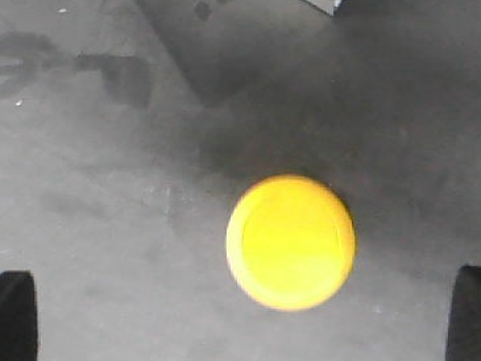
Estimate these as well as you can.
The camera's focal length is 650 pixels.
The yellow button has a width of 39 millimeters.
Along the camera's viewing axis, the yellow button is 198 millimeters out.
